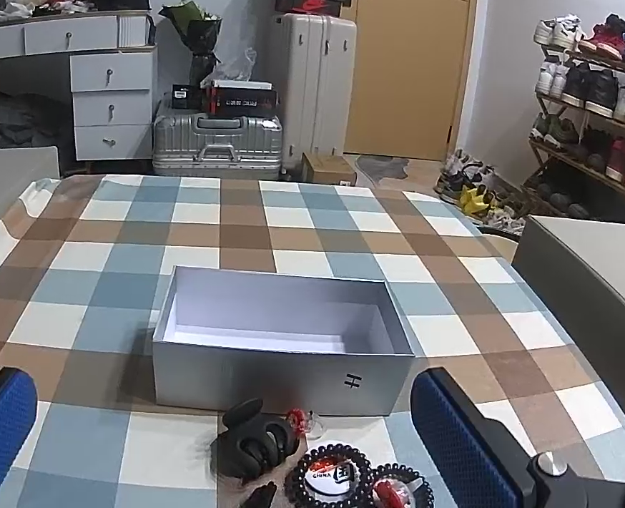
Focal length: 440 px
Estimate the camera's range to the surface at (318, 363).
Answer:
11.5 in.
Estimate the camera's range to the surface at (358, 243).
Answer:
22.6 in.
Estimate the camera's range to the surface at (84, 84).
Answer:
58.4 in.
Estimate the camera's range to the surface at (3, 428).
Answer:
3.0 in.
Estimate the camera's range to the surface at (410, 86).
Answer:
92.5 in.
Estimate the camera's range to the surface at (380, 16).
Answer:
83.0 in.
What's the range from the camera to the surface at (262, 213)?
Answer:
24.1 in.
